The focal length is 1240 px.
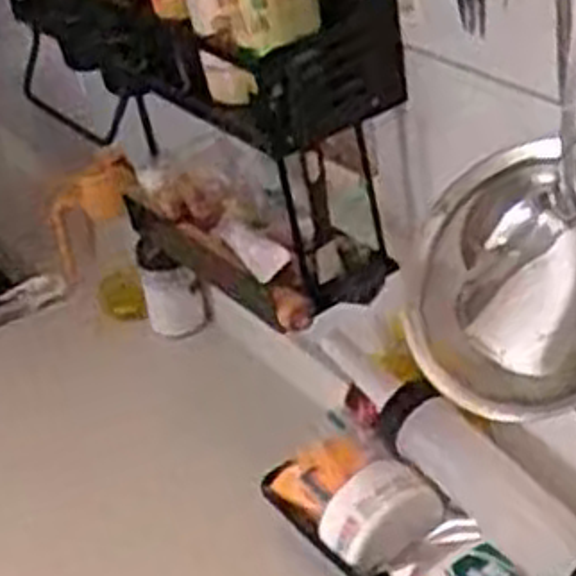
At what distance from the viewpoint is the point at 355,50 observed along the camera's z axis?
2.872 ft

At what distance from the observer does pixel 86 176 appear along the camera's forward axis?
50.32 inches

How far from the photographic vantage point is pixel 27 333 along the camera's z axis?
139.8cm

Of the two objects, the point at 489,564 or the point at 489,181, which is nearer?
the point at 489,181

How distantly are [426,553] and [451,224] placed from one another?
34.9 cm

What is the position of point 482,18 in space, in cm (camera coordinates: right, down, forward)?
(13.0, -18.0, 81.9)

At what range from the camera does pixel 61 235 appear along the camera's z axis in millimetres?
1373

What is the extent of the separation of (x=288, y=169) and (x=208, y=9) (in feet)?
0.431

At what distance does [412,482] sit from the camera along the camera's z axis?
0.964 m

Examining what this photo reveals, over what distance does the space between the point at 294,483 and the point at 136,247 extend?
362 mm

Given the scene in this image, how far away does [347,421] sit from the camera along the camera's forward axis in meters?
1.044

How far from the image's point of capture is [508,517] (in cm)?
98.5

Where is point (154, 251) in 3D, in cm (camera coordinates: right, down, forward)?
(-13.5, -3.7, 127.4)

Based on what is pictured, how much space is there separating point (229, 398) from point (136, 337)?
0.126 metres

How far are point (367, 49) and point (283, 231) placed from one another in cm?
18.2

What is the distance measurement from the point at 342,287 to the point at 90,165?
1.367ft

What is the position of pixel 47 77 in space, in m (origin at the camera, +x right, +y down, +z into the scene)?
(-0.232, -0.204, 1.212)

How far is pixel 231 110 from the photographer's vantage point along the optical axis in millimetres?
916

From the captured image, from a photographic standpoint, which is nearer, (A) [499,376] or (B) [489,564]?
(A) [499,376]

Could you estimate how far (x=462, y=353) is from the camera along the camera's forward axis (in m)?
0.684
